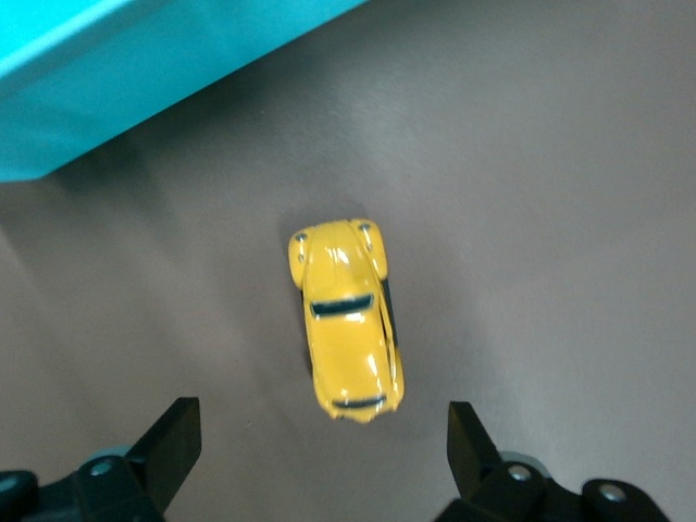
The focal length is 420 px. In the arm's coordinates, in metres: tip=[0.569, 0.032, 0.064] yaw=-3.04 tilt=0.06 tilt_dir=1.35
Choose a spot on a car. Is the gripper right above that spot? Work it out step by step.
Car: pixel (346, 326)
Where the gripper would land: (331, 383)
Error right in the picture ≈ 0.008 m
Error up in the picture ≈ 0.028 m
Picture right, in the arm's axes = (cos(yaw), sin(yaw)) = (cos(-3.04), sin(-3.04)) = (-0.995, -0.101)
Picture up, in the arm's axes = (-sin(yaw), cos(yaw)) = (0.101, -0.995)
Move = error right · picture right + error up · picture up = 0.008 · (-0.995, -0.101) + 0.028 · (0.101, -0.995) = (-0.005, -0.029) m
Target = tip + move = (0.569, 0.032) + (-0.005, -0.029) = (0.564, 0.003) m
Distance to move = √((-0.005)² + (-0.029)²) = 0.029 m
Lined up (within 0.02 m)? 0.029 ≥ 0.02, so no
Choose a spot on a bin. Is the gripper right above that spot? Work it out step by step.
Bin: pixel (131, 76)
Where the gripper would land: (331, 383)
Error right in the picture ≈ -0.069 m
Error up in the picture ≈ 0.133 m
Picture right, in the arm's axes = (cos(yaw), sin(yaw)) = (cos(-3.04), sin(-3.04)) = (-0.995, -0.101)
Picture up, in the arm's axes = (-sin(yaw), cos(yaw)) = (0.101, -0.995)
Move = error right · picture right + error up · picture up = -0.069 · (-0.995, -0.101) + 0.133 · (0.101, -0.995) = (0.082, -0.125) m
Target = tip + move = (0.569, 0.032) + (0.082, -0.125) = (0.651, -0.093) m
Distance to move = √(0.082² + (-0.125)²) = 0.149 m
Lined up (within 0.02 m)? 0.149 ≥ 0.02, so no
